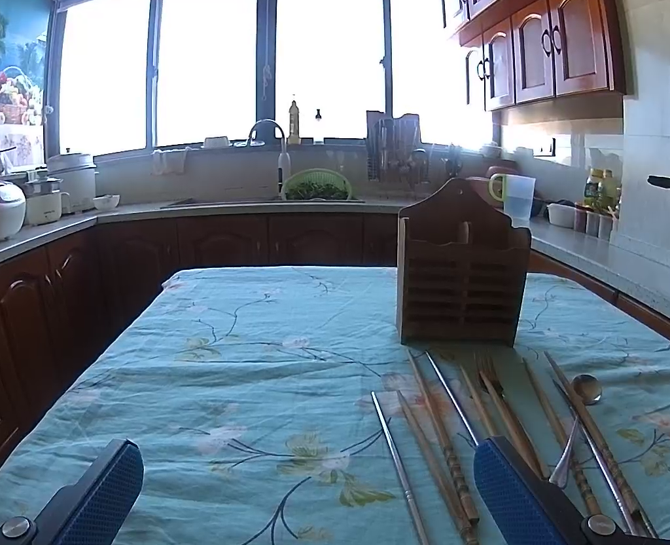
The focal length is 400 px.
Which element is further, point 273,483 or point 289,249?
point 289,249

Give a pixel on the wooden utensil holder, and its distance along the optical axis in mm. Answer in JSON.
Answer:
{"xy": [460, 283], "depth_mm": 427}

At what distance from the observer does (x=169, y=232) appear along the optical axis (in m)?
1.446

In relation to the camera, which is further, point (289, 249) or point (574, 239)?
point (289, 249)

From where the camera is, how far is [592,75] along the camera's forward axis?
936 mm

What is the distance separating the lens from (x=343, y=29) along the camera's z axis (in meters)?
1.971

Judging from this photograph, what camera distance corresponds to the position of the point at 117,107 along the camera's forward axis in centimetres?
195.5

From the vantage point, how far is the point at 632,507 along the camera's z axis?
18.1cm

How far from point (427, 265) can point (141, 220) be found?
51.94 inches

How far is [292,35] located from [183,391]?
2.177m

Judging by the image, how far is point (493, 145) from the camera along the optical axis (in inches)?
81.62

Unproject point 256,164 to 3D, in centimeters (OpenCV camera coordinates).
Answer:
(-38.2, -54.0, 192.6)

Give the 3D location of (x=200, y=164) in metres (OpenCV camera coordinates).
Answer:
(-0.667, -0.562, 1.911)

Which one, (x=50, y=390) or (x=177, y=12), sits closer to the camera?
(x=50, y=390)

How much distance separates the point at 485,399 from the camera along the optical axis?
0.329 meters

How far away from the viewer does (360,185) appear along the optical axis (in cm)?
189.3

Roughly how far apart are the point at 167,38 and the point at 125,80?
33.8cm

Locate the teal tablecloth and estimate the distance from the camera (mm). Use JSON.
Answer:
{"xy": [237, 401], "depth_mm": 317}

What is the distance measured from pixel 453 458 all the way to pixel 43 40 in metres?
2.768
